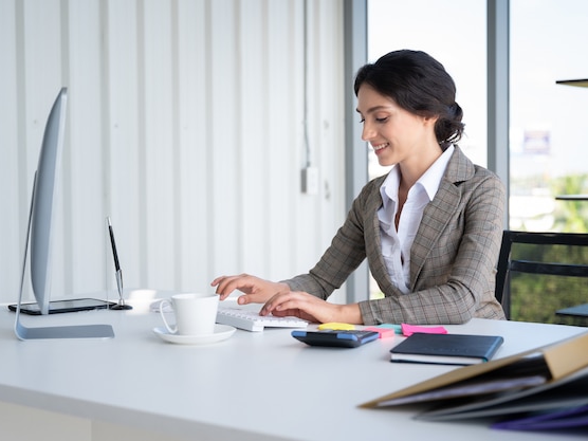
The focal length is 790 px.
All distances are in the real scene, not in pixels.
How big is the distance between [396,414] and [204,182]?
91.9 inches

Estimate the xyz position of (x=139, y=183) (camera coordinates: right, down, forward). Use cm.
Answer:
(-55, -13, 282)

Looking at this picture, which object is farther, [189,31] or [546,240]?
[189,31]

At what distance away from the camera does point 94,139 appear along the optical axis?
265 centimetres

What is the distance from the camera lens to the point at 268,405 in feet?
2.95

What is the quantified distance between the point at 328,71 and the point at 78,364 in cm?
285

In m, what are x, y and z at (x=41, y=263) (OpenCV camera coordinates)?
(-0.44, 0.08, 1.37)

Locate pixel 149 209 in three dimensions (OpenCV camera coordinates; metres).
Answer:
(-0.52, -0.04, 2.86)

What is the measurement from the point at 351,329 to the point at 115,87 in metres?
1.66

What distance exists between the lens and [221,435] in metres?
0.83

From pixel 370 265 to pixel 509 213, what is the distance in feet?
5.19

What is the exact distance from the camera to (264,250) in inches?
135

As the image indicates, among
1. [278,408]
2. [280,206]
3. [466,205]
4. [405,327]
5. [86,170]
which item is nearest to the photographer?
[278,408]

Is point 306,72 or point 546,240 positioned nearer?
point 546,240

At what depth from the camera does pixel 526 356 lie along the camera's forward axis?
80 cm

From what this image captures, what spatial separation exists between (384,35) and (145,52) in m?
1.46

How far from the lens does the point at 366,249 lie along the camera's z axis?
203cm

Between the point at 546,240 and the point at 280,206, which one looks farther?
the point at 280,206

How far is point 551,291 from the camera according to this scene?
3323 mm

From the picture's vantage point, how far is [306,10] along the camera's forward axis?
3.67 m

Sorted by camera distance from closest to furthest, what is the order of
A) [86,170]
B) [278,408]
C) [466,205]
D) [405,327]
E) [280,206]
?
[278,408] < [405,327] < [466,205] < [86,170] < [280,206]

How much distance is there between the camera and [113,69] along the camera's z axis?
2710mm

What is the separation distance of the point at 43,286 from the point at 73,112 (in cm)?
129
